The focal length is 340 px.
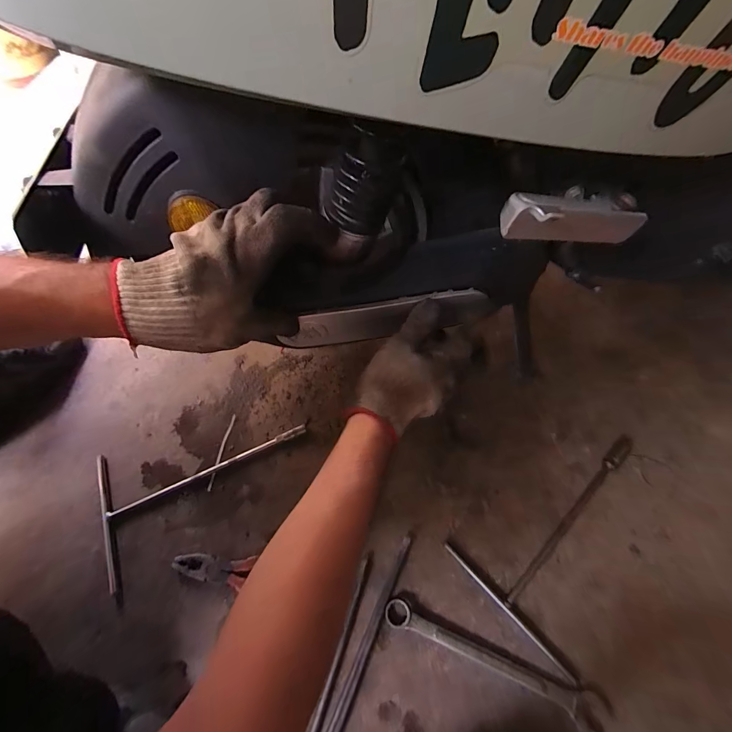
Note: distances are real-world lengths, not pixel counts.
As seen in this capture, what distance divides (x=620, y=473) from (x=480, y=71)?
0.581 meters

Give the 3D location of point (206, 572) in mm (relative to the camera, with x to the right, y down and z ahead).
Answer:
(-208, 270, 450)

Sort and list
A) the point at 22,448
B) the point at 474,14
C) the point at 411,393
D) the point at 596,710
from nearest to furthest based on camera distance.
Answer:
the point at 474,14, the point at 411,393, the point at 596,710, the point at 22,448

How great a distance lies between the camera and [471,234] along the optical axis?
321 mm

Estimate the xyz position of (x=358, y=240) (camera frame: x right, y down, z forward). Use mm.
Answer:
(-6, -100, 275)

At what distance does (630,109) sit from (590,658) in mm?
566

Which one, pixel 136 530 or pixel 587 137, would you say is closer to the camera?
pixel 587 137

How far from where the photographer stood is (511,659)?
0.415 metres

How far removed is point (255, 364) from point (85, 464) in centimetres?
29.5

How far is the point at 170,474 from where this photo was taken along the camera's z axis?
1.712 feet

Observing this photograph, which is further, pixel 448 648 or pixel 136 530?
pixel 136 530

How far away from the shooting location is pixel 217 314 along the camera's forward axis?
0.787 ft

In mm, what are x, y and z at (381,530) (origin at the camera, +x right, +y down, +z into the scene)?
(21, 228, 477)

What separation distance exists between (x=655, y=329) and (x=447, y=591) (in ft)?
1.959

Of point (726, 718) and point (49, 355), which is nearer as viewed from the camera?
point (726, 718)

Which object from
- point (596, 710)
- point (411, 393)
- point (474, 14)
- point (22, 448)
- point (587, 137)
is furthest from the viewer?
point (22, 448)

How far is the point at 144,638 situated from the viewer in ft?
1.484

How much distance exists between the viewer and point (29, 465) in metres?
0.537

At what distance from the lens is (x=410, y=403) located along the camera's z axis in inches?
11.41

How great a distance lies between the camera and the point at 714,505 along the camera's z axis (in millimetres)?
496

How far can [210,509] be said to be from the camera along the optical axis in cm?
49.7

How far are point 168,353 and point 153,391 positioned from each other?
0.077 metres

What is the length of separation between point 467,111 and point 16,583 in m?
0.718
